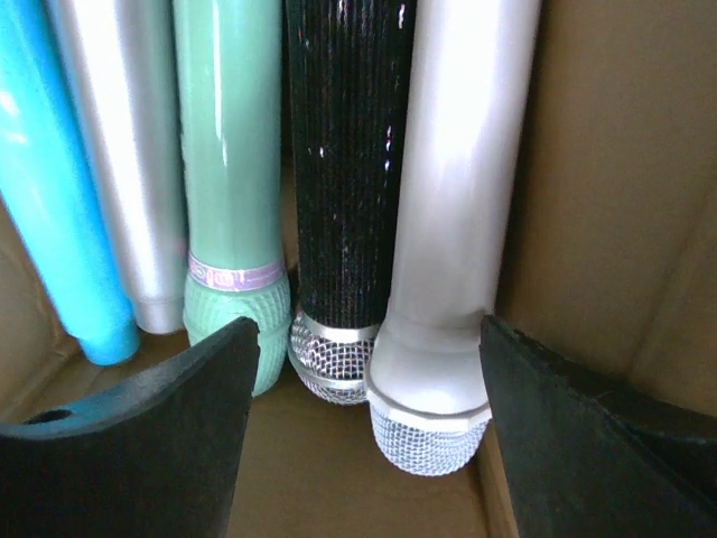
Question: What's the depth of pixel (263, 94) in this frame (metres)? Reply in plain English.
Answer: The camera sees pixel (263, 94) at a depth of 0.16m.

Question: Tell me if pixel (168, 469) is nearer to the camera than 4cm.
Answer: no

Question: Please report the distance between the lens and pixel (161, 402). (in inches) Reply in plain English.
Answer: Pixel (161, 402) appears at a camera distance of 3in.

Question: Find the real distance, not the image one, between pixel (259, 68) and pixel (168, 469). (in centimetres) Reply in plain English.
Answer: Measured in 3D, the distance from pixel (259, 68) to pixel (168, 469) is 12cm.

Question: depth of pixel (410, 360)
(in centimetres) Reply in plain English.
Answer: The depth of pixel (410, 360) is 15cm.

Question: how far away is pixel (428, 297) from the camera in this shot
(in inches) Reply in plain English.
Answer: From the lens, pixel (428, 297) is about 6in away.

